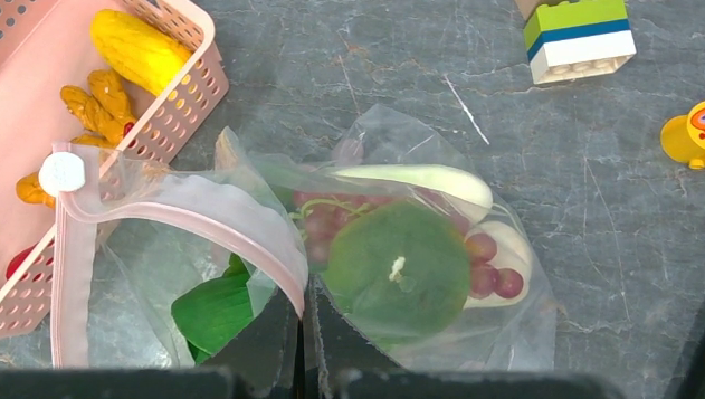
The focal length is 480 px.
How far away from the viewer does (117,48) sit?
37.2cm

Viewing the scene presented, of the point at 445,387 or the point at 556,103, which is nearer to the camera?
the point at 445,387

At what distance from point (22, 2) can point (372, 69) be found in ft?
1.03

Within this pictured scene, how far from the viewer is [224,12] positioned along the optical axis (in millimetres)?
428

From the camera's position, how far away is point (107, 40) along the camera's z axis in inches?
14.74

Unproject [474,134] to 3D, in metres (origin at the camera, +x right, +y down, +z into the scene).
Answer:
(0.097, -0.051, 0.402)

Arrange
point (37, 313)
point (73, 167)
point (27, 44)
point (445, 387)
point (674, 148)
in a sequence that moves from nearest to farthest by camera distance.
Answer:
point (445, 387)
point (73, 167)
point (37, 313)
point (674, 148)
point (27, 44)

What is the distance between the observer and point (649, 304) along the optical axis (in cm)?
37.3

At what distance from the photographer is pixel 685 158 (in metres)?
0.39

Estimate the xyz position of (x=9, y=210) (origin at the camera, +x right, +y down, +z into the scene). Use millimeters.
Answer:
(-294, 9, 386)

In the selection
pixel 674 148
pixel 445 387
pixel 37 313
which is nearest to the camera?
pixel 445 387

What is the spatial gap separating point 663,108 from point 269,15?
1.079 ft

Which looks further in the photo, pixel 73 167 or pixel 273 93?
pixel 273 93

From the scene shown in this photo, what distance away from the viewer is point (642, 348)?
14.43 inches

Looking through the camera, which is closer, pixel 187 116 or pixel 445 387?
pixel 445 387

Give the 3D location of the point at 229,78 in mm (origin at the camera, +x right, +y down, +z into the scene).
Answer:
(-106, -104, 414)

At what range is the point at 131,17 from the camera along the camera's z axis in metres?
0.39

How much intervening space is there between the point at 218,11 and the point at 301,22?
76 mm

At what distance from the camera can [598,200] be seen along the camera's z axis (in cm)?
39.0

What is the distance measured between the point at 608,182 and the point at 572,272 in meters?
0.08

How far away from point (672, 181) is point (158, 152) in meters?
0.39

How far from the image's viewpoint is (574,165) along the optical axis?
396 millimetres

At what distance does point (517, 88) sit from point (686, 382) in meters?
0.25
